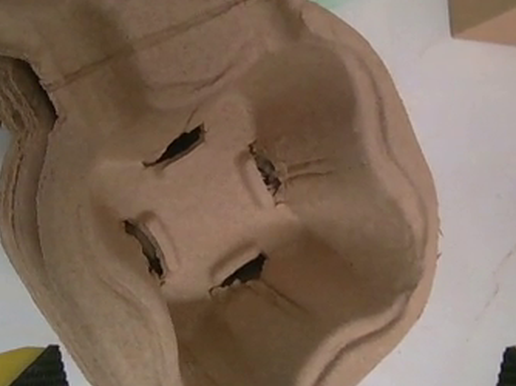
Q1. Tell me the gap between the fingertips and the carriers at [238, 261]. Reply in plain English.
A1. Distance from the claw tips to the carriers at [238, 261] is estimated at 10.3cm.

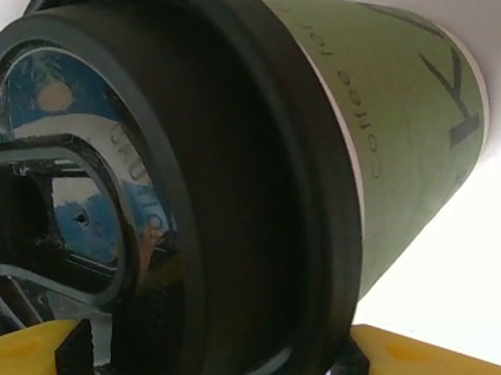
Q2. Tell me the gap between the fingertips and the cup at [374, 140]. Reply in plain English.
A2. Distance from the claw tips to the cup at [374, 140] is estimated at 4.5cm.

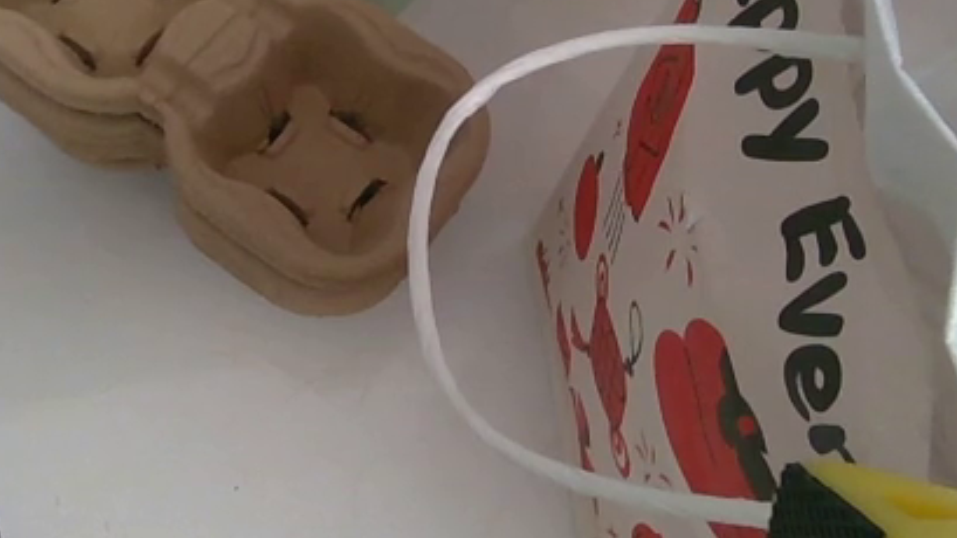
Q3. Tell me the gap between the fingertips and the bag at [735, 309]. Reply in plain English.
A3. Distance from the claw tips to the bag at [735, 309] is estimated at 12.2cm.

